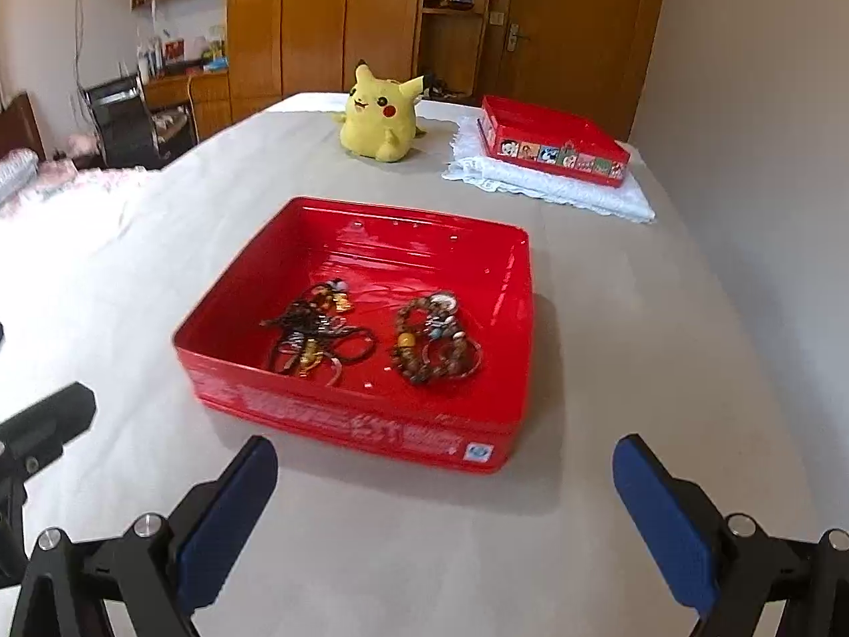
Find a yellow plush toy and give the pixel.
(381, 117)
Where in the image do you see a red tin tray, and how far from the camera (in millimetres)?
(351, 418), 246 millimeters
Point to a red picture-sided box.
(551, 147)
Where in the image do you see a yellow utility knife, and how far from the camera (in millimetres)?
Can't see any yellow utility knife
